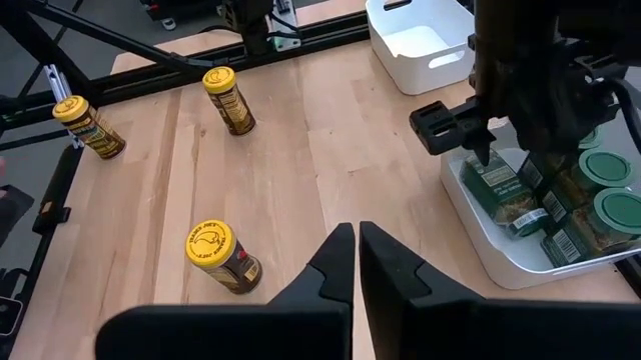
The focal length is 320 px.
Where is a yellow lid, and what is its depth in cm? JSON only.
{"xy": [210, 246], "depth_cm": 32.0}
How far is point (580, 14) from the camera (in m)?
0.205
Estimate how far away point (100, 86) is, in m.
0.674
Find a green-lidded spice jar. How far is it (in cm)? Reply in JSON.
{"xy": [504, 195], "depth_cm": 36.1}
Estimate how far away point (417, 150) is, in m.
0.476
